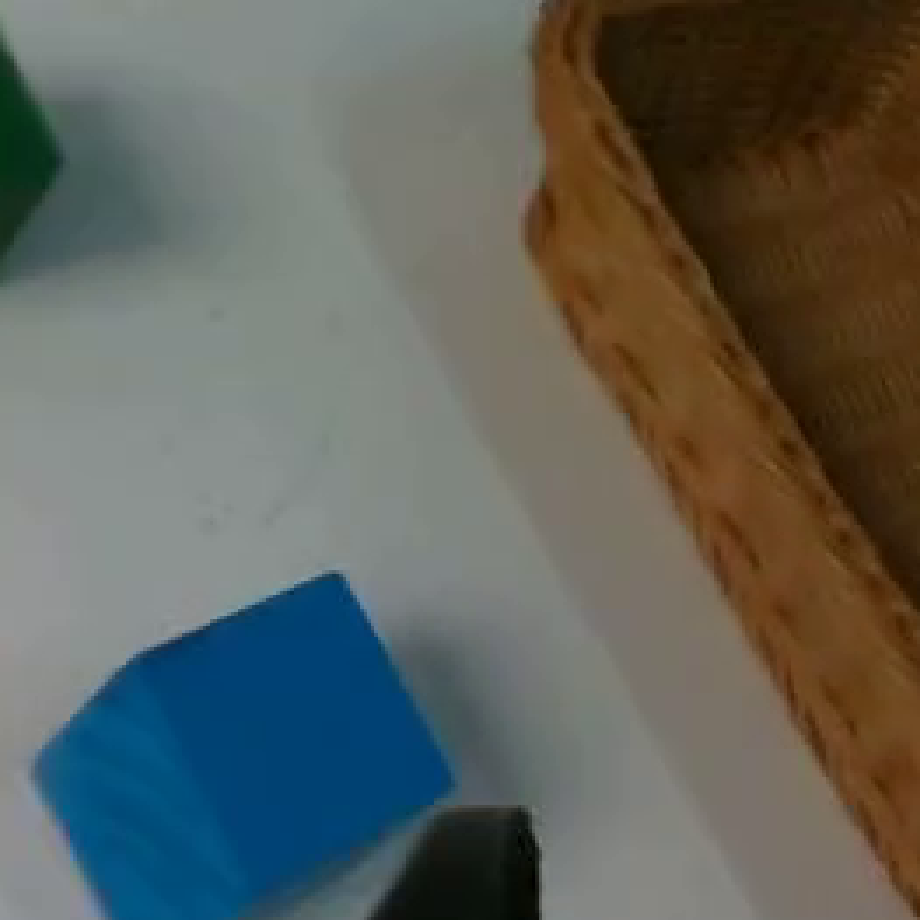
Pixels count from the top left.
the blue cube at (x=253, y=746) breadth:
3 inches
